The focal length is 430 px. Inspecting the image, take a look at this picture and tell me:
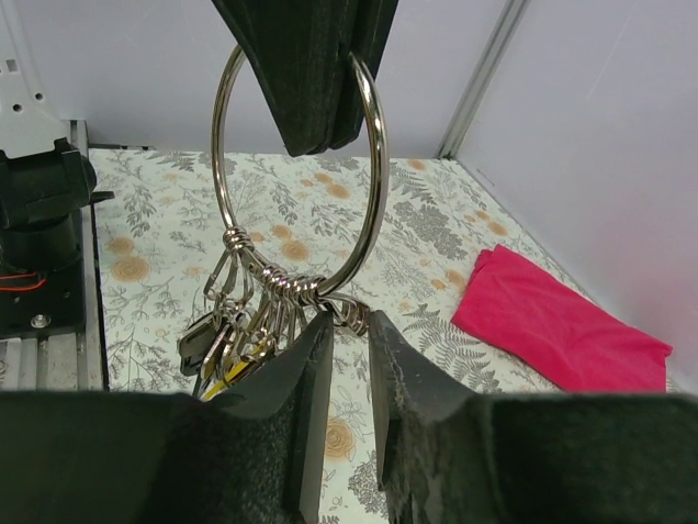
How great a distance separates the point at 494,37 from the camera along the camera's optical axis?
0.842m

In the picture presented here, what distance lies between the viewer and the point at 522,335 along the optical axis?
0.554 meters

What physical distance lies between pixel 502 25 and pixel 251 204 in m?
0.607

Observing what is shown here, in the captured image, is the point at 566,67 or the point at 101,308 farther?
the point at 566,67

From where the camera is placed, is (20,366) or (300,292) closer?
(300,292)

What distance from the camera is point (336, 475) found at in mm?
381

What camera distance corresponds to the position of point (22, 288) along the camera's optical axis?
414mm

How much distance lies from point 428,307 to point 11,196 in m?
0.461

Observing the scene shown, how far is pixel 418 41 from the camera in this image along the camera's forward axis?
0.796 meters

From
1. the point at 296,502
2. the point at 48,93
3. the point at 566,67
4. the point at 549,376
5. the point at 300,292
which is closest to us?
the point at 296,502

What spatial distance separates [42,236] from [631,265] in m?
0.794

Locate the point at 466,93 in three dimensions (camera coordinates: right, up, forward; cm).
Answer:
(25.3, 36.0, 91.7)

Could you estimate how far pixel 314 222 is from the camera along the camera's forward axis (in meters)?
0.646

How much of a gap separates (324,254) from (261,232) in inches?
3.59

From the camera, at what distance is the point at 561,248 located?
2.577ft

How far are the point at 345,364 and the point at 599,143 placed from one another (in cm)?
57.1

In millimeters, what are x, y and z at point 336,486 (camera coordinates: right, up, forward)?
(-11, -197, 373)

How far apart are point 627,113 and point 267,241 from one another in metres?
0.589

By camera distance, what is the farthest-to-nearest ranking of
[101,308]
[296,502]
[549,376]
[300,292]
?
[549,376] > [101,308] > [300,292] > [296,502]

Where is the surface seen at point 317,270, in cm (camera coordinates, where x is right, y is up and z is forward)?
(-4.1, -1.2, 57.0)

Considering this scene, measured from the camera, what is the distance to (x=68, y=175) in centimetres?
37.4

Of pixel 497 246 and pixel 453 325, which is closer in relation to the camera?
pixel 453 325

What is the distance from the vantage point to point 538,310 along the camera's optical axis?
607mm
